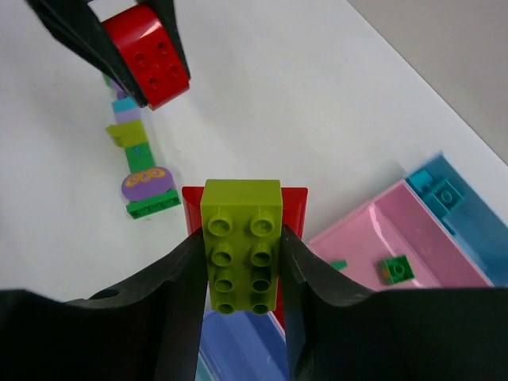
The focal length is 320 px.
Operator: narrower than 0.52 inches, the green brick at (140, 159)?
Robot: nope
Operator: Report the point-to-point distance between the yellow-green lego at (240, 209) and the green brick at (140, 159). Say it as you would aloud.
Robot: thirteen inches
